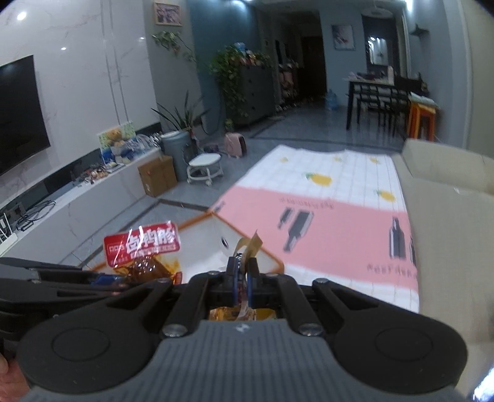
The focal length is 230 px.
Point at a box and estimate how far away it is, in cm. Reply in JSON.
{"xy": [158, 177], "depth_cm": 172.6}
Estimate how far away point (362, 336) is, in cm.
5.0
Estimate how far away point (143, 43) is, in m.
1.639
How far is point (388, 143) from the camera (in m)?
2.397
